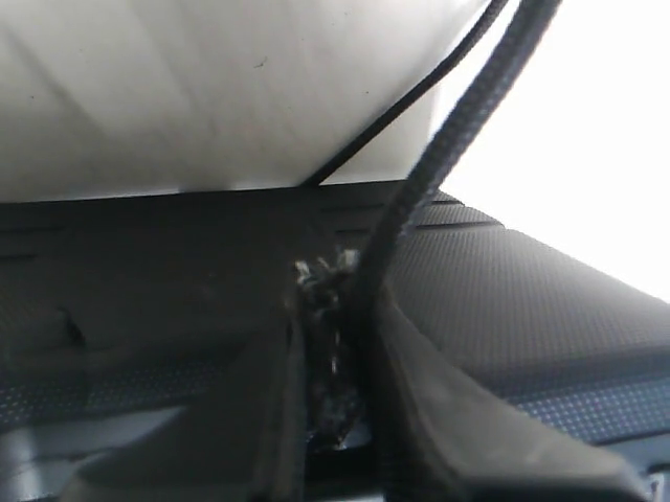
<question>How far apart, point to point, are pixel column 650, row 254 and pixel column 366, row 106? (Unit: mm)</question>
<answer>383 millimeters</answer>
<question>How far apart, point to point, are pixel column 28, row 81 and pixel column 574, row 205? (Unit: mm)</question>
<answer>352 millimeters</answer>
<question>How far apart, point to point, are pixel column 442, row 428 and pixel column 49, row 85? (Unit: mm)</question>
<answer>211 millimeters</answer>
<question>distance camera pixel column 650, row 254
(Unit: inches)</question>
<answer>19.6 inches</answer>
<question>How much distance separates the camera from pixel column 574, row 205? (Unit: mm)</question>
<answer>385 millimeters</answer>
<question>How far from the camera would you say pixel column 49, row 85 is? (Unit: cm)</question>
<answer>21.1 centimeters</answer>
